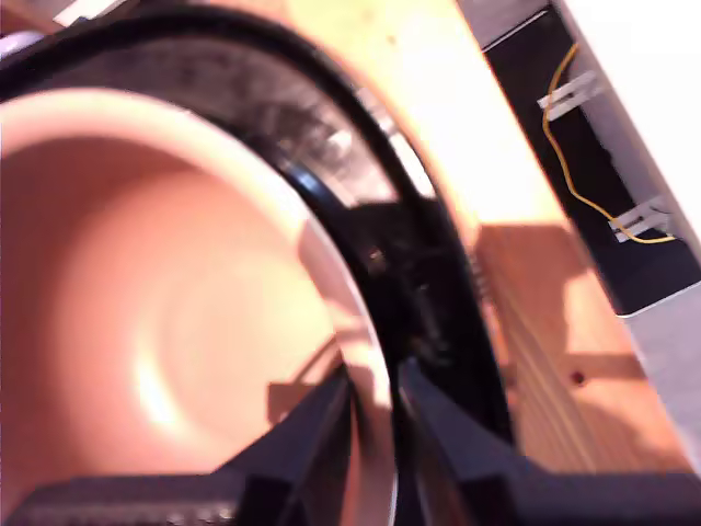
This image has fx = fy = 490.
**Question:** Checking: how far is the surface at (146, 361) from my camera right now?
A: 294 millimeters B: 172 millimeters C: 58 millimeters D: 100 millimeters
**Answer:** B: 172 millimeters

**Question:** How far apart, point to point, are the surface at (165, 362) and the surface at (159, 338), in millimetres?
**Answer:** 9 millimeters

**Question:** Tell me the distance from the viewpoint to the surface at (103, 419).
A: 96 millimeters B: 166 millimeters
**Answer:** B: 166 millimeters

